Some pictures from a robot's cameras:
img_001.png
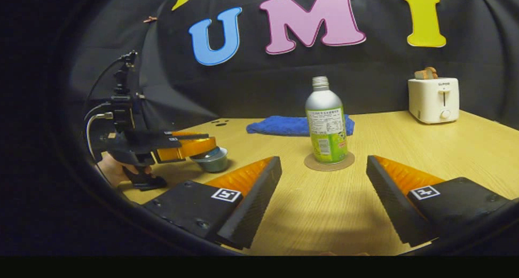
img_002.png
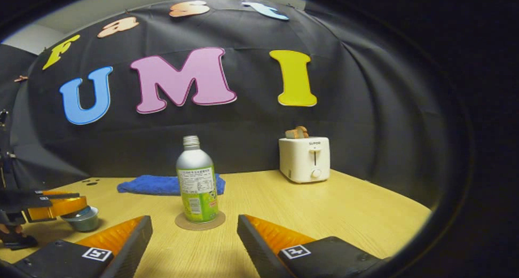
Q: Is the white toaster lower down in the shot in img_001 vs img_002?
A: no
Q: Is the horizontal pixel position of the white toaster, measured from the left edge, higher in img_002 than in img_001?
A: no
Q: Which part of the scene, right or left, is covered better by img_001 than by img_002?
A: left
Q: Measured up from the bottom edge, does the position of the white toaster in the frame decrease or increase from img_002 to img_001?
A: increase
